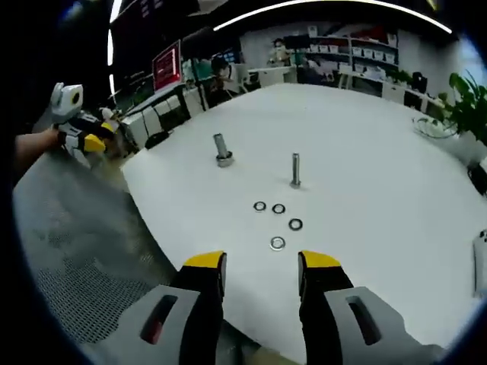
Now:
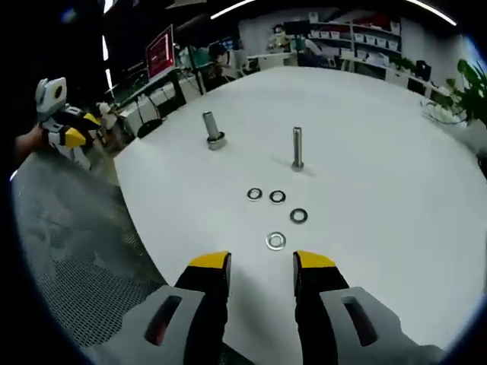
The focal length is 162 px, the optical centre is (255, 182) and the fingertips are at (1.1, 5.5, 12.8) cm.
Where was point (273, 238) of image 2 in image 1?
[275, 241]
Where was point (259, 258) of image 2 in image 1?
[262, 259]
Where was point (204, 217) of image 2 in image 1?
[214, 226]
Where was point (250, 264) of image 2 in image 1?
[253, 264]
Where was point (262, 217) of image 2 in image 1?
[265, 225]
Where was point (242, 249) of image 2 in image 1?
[246, 252]
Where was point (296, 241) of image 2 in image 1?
[294, 244]
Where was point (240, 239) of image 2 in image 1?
[246, 243]
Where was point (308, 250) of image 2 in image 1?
[313, 250]
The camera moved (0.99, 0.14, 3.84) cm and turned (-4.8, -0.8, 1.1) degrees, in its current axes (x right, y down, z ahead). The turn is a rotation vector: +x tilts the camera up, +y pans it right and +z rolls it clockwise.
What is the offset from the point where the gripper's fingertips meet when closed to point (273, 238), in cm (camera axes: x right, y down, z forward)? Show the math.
In image 1: (275, 241)
Lens distortion: too large to triangulate
Depth: about 15.4 cm
Right of the camera: about 1.7 cm
Down from the camera: about 5.6 cm
Offset = (right, down, depth) - fingertips = (1.7, 5.6, 15.4) - (1.1, 5.5, 12.8) = (0.6, 0.1, 2.6) cm
Would the fingertips close on that exact spot? no
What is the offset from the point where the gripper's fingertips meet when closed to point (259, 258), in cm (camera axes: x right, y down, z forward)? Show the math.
In image 1: (262, 259)
Lens distortion: too large to triangulate
Depth: about 14.1 cm
Right of the camera: about 0.3 cm
Down from the camera: about 7.3 cm
Offset = (right, down, depth) - fingertips = (0.3, 7.3, 14.1) - (1.1, 5.5, 12.8) = (-0.8, 1.8, 1.3) cm
Would the fingertips close on that exact spot? maybe
